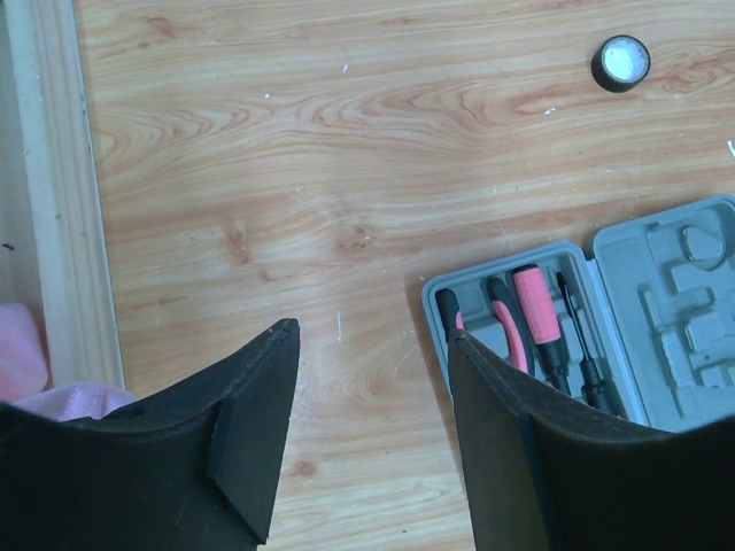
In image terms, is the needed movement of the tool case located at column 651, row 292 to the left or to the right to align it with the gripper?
Left

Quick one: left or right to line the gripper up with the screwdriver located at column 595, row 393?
Right

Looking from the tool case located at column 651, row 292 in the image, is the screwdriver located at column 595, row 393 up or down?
Down

